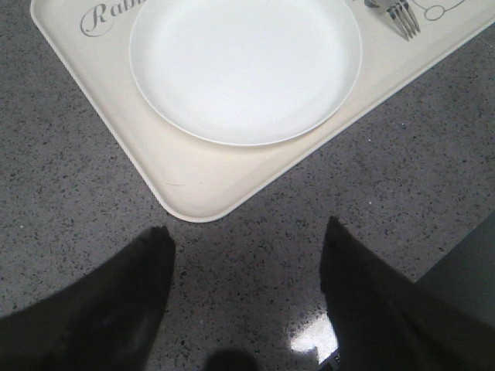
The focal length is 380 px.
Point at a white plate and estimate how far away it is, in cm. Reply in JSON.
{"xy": [241, 73], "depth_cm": 31.4}
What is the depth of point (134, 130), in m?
0.295
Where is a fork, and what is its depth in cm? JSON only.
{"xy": [411, 30], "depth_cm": 33.3}
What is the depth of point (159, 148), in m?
0.289
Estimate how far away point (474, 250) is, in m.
0.261
